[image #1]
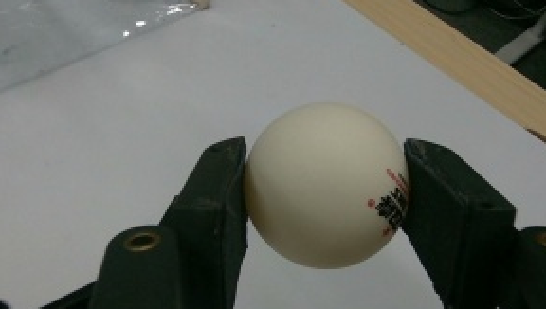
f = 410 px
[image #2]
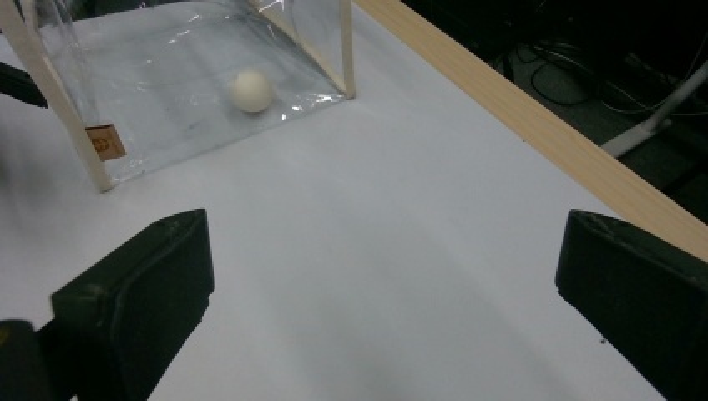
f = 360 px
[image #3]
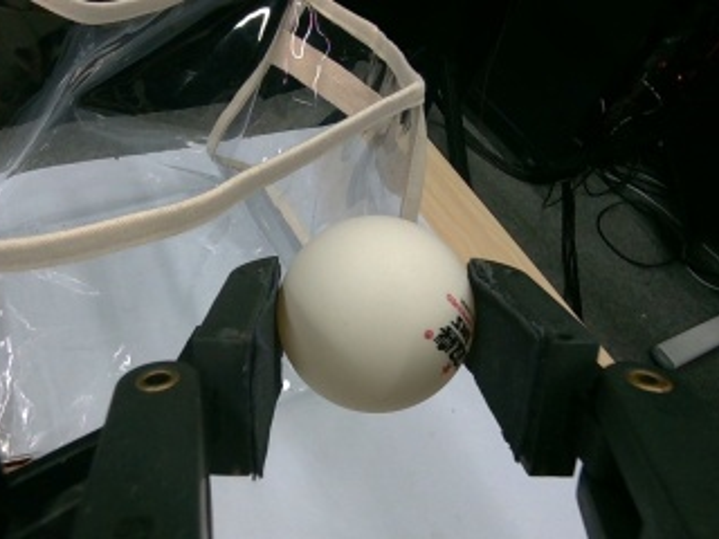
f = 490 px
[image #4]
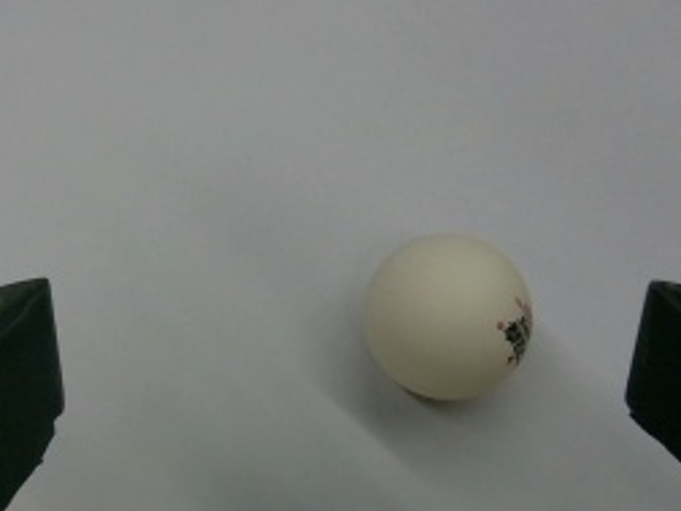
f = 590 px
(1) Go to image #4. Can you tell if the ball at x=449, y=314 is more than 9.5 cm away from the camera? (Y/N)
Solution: Y
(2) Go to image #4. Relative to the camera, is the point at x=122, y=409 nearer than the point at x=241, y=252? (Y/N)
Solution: Y
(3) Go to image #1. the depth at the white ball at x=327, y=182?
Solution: Roughly 8.0 cm
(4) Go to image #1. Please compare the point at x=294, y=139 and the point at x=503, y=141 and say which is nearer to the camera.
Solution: The point at x=294, y=139
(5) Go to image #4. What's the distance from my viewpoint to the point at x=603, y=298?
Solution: Roughly 17.7 cm
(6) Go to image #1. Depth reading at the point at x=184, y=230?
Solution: Roughly 7.2 cm
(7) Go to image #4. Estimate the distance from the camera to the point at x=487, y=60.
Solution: Roughly 22.3 cm
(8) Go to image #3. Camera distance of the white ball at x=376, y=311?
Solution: Roughly 8.2 cm
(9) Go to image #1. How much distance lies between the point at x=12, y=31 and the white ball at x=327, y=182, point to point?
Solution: Roughly 34.9 cm
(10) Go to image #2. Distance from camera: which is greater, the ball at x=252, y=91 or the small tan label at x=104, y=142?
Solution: The ball
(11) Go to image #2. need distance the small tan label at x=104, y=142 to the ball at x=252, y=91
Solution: Roughly 13.0 cm
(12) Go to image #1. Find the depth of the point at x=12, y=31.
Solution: Roughly 33.3 cm
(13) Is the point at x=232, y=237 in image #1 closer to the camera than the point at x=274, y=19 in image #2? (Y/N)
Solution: Y
